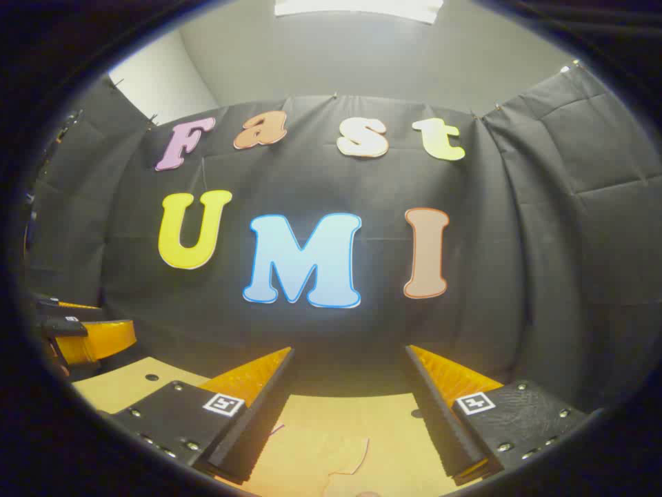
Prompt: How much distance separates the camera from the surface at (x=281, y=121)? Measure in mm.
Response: 853 millimeters

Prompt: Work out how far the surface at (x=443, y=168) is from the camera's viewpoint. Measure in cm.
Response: 77.9 centimeters

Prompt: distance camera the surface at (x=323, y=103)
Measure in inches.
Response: 36.3 inches

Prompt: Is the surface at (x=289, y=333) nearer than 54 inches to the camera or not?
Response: yes

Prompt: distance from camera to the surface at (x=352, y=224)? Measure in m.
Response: 0.698 meters

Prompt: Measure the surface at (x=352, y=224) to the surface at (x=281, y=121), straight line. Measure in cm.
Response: 68.0 centimeters

